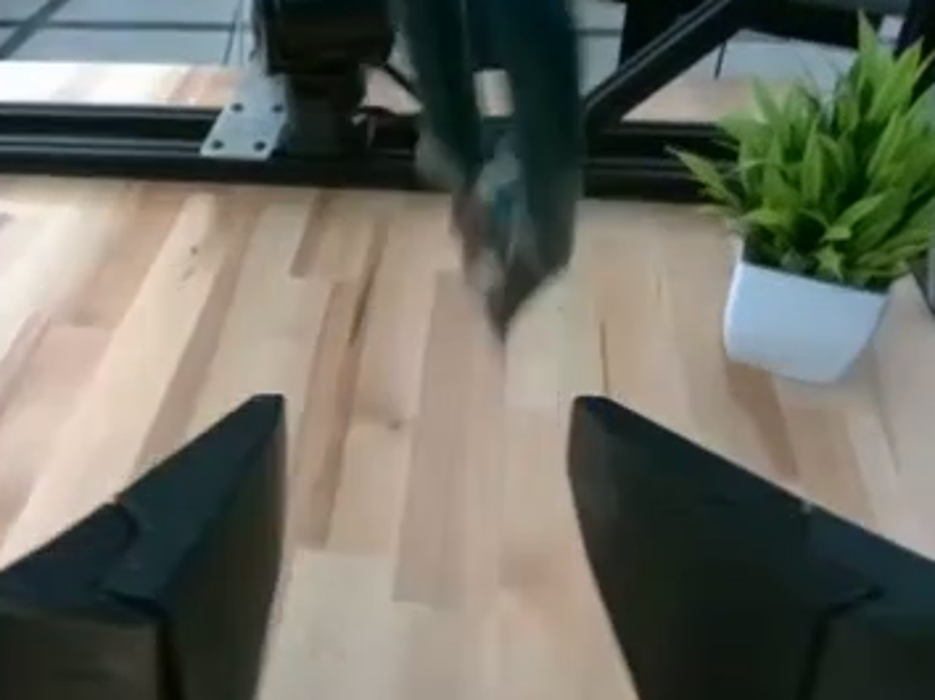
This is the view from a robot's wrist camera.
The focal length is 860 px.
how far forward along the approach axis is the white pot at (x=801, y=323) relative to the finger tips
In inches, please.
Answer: 11.1 inches
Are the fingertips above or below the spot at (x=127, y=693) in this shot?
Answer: above
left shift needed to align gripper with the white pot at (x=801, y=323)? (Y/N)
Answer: N
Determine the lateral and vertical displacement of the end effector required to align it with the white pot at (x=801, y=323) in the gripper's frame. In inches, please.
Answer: right 8.0 inches / down 4.0 inches
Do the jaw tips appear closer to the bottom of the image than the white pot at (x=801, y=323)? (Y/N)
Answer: Y
